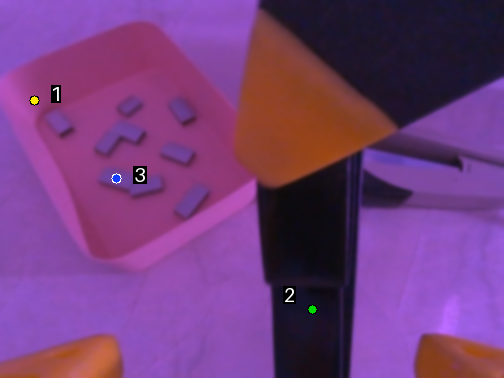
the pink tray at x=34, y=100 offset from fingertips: 18.4 centimetres to the left, 3.4 centimetres up, 22.6 centimetres forward
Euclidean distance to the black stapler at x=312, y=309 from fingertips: 2.2 centimetres
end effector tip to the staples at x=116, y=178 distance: 21.7 centimetres
